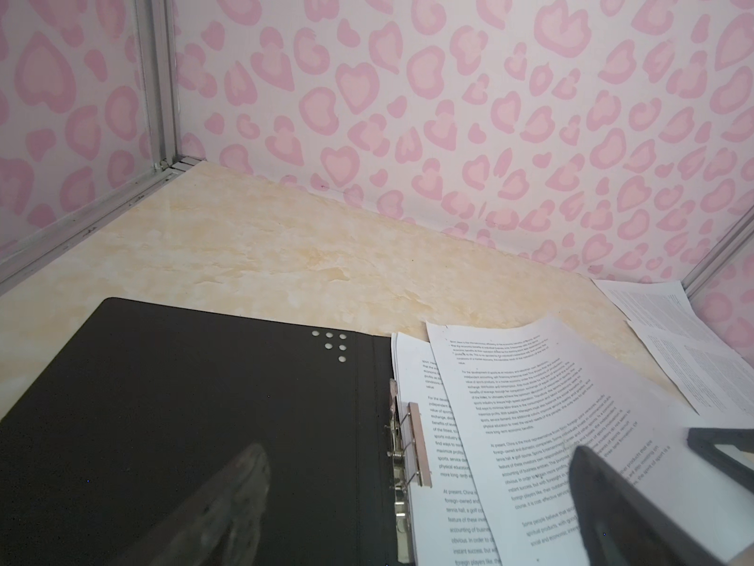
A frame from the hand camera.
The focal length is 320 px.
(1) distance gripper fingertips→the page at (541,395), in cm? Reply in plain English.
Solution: Straight-line range from the fingertips to the page at (541,395): 33.9 cm.
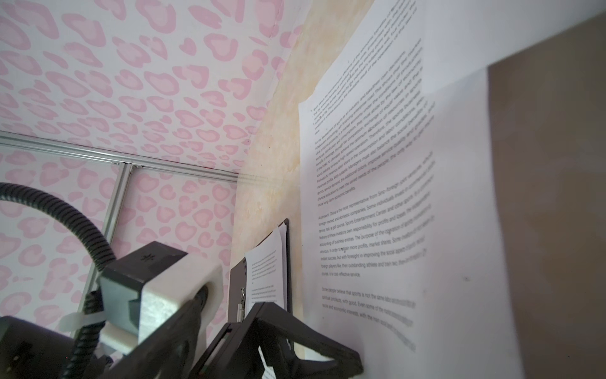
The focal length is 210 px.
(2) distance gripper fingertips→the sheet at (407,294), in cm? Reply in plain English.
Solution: Straight-line range from the fingertips to the sheet at (407,294): 6.8 cm.
